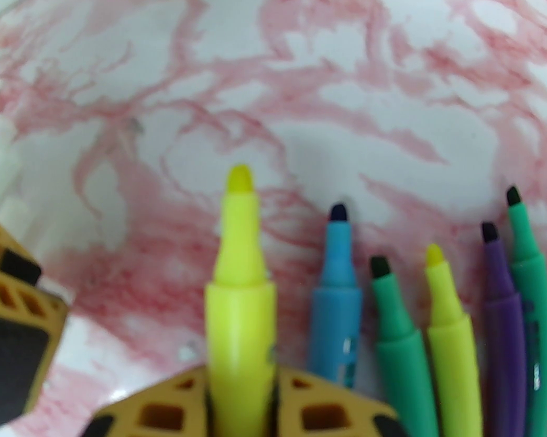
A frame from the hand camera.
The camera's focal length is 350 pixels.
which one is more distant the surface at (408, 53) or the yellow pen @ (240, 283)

The surface at (408, 53) is farther.

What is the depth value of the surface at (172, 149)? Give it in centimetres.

It's roughly 12.2 centimetres from the lens.

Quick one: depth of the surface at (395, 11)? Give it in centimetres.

12.6 centimetres from the camera.

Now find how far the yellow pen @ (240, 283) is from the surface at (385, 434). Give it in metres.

About 0.044 metres.

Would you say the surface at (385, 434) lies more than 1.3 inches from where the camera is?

yes

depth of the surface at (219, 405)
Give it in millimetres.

Its depth is about 68 millimetres.

